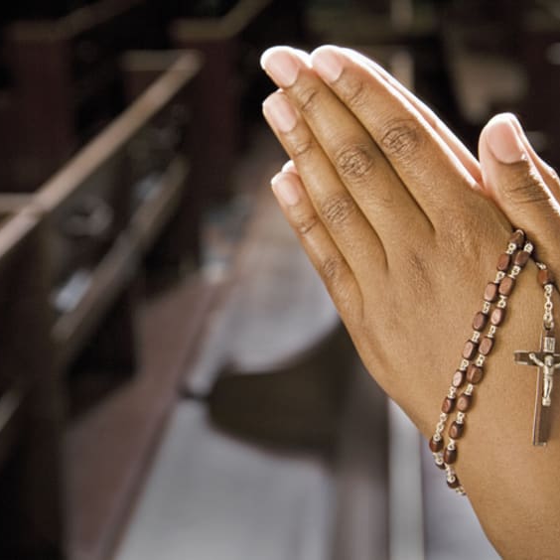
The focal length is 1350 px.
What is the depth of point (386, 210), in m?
0.518
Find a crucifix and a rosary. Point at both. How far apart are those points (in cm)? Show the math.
Crucifix: pixel (544, 380), depth: about 49.4 cm
Rosary: pixel (483, 350), depth: about 50.1 cm
Gap across the image: about 2.4 cm
Depth gap = 50.1 - 49.4 = 0.7 cm
Straight-line distance = sqrt(gap across the image^2 + depth gap^2) = sqrt(2.4^2 + 0.7^2) = 2.5 cm
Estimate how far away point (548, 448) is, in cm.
50.1
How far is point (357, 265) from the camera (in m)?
0.535
